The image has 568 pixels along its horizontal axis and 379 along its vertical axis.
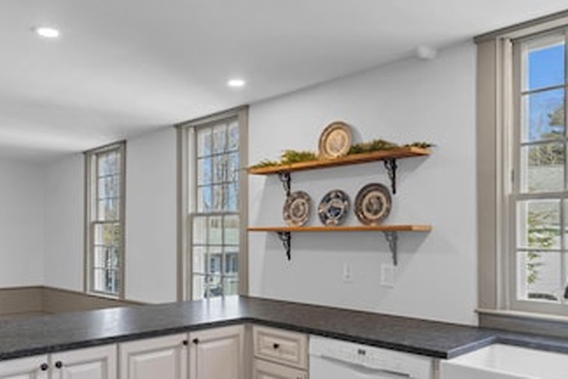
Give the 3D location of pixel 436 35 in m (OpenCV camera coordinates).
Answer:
(0.72, -0.74, 2.74)

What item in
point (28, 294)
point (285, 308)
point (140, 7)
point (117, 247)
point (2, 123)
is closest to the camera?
point (140, 7)

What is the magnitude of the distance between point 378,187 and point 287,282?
0.93 m

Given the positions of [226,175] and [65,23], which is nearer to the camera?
[65,23]

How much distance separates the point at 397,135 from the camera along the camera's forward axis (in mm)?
3102

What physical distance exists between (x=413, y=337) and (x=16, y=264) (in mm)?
5386

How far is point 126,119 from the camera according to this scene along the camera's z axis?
4.25m

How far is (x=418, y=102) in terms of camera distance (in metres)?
3.03

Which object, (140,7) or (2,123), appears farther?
(2,123)

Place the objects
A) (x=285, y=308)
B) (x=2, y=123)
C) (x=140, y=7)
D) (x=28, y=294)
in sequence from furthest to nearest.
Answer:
1. (x=28, y=294)
2. (x=2, y=123)
3. (x=285, y=308)
4. (x=140, y=7)

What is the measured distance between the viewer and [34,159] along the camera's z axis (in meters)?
6.12

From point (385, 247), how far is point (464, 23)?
4.01 ft

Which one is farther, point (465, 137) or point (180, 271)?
point (180, 271)

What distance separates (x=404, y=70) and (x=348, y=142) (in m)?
0.51

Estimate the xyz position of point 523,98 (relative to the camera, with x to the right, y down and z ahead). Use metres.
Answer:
(1.14, -0.43, 2.74)

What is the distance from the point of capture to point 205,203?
14.4 feet

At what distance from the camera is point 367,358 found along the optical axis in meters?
2.33

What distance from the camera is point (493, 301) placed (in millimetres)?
2663

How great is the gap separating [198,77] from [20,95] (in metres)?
1.27

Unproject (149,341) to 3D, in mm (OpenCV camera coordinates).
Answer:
(-623, 702, 2338)

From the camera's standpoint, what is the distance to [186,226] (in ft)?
14.6

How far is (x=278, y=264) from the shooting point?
3642mm

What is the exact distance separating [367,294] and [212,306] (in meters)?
0.93
